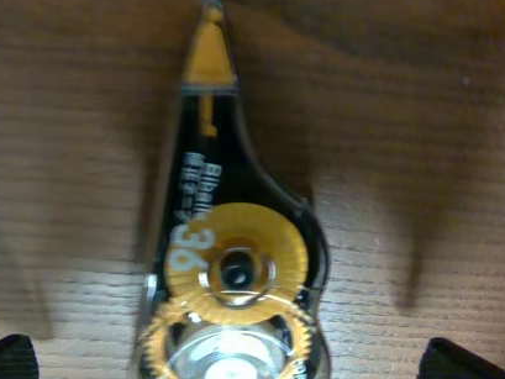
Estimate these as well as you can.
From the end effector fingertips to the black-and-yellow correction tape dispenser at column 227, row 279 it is 3 cm.
